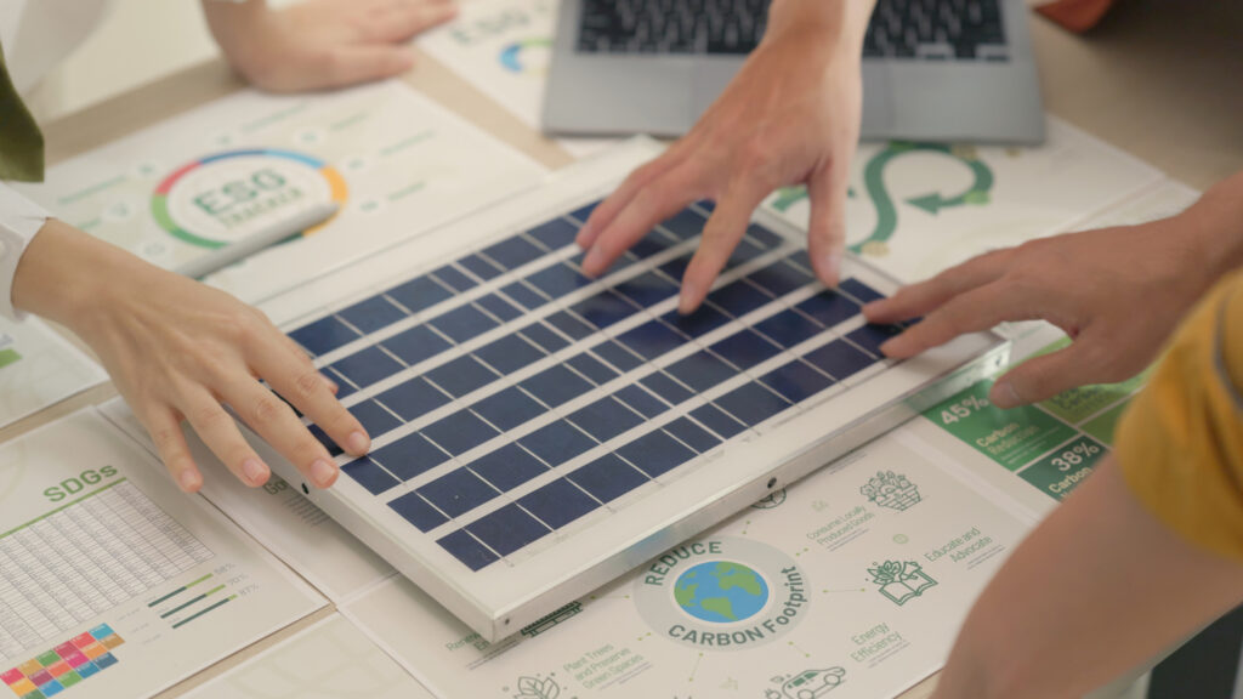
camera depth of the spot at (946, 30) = 1265 millimeters
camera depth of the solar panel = 981 millimeters
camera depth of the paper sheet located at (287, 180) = 1174 millimeters
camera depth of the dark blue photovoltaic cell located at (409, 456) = 948 millimeters
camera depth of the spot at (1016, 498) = 963 millimeters
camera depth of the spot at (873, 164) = 1194 millimeters
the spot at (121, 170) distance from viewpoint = 1178 millimeters
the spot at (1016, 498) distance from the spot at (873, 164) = 294 millimeters
